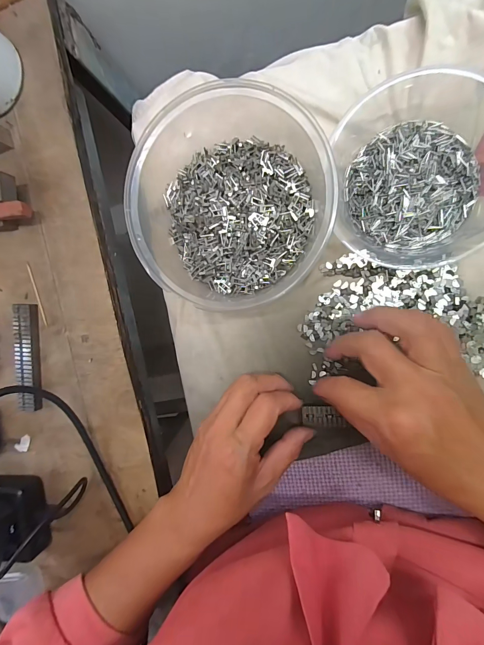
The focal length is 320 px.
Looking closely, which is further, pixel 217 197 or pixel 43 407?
pixel 43 407

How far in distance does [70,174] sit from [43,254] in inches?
2.91

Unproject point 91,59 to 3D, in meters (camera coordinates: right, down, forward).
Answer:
(-0.146, -0.256, 0.308)

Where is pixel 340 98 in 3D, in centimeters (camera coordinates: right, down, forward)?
(7.9, -17.9, 25.3)

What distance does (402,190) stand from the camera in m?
0.23

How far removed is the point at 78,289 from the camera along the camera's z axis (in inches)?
11.12

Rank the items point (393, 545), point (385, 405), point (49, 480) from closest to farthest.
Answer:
point (385, 405) → point (393, 545) → point (49, 480)

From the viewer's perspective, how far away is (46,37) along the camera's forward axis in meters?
0.27

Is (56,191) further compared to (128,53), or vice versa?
(128,53)

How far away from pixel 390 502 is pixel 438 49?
34.7 centimetres

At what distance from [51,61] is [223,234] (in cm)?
21.9

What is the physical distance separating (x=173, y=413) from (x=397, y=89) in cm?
36.6

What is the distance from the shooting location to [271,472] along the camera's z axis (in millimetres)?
235

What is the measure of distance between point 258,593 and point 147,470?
143mm

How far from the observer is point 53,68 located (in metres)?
0.27

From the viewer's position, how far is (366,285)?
0.832 feet

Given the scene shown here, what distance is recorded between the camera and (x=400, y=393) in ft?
0.61

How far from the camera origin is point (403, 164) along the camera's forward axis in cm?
23.0

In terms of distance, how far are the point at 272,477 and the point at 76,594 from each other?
6.66 inches

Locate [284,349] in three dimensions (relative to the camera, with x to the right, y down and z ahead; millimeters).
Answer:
(36, 23, 272)

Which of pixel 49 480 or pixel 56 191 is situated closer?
pixel 56 191

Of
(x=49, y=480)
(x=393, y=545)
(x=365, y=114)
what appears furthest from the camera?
(x=49, y=480)

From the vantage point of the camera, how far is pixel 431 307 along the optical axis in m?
0.24
